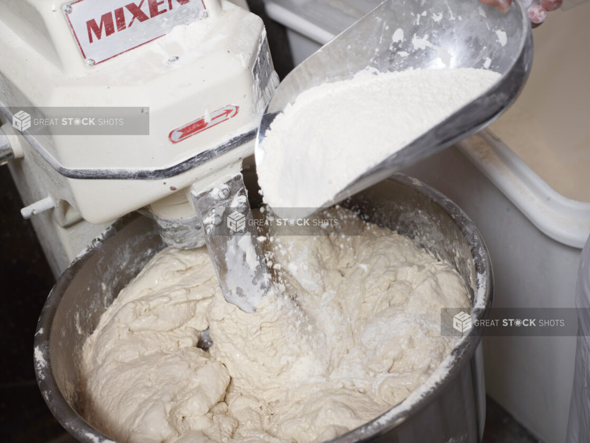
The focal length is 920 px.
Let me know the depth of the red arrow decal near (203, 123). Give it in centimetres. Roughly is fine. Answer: Roughly 95 centimetres from the viewpoint.
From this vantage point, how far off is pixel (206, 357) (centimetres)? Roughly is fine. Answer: Somewhere near 117 centimetres.
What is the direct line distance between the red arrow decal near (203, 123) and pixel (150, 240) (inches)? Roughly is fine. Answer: I'd say 16 inches.
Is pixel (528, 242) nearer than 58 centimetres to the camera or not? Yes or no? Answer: No.
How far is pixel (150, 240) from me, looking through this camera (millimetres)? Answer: About 1314 millimetres from the camera.
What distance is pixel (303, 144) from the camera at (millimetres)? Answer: Maybe 978 millimetres.
